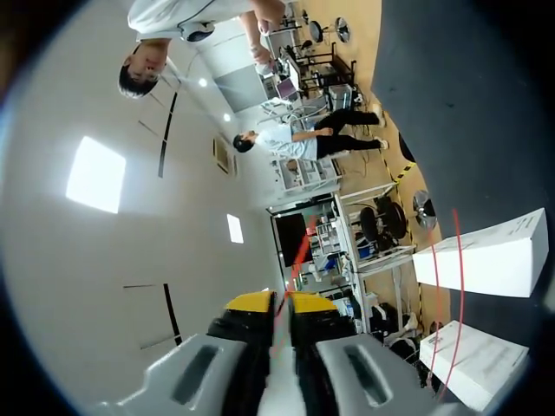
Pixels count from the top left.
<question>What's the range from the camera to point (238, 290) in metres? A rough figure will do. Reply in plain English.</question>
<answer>Along the camera's viewing axis, point (238, 290) is 3.2 m out.</answer>
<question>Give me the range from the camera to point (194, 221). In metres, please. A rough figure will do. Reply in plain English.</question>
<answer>Looking through the camera, point (194, 221) is about 2.4 m away.</answer>
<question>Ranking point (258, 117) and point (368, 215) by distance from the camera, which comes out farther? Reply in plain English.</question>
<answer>Depth comparison of point (258, 117) and point (368, 215): the farther is point (258, 117).</answer>
